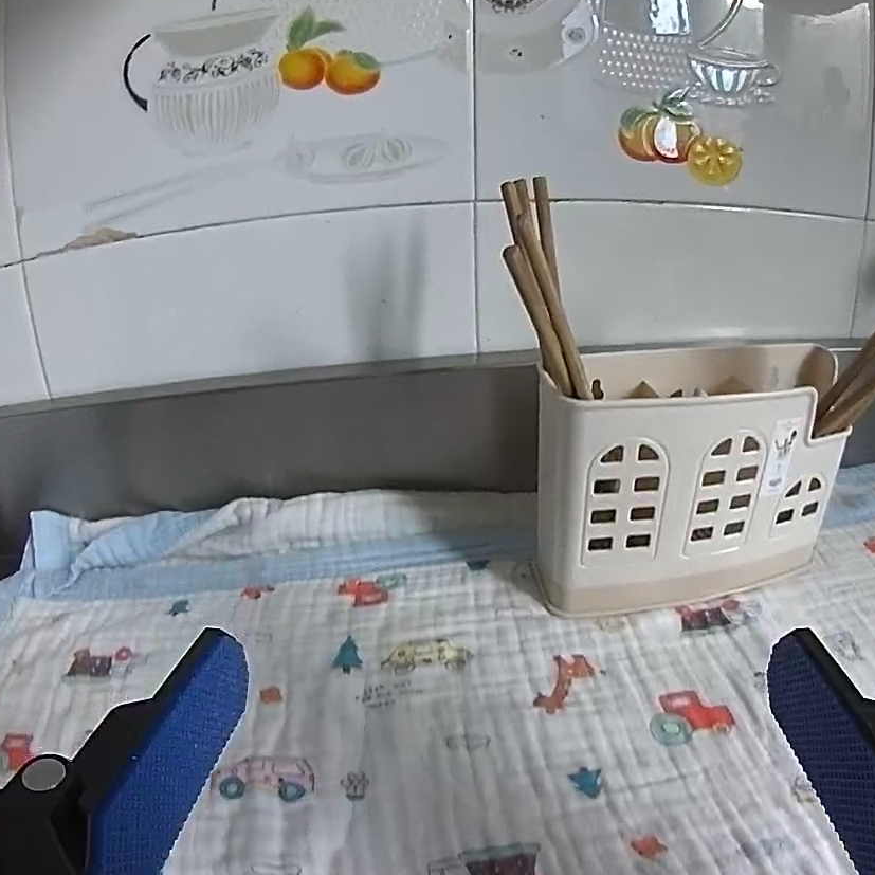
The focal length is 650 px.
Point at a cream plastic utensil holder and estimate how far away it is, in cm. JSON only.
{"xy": [667, 498], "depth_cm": 34.9}
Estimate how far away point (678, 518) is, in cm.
35.8
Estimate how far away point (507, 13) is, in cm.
35.5
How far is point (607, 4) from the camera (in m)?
0.361
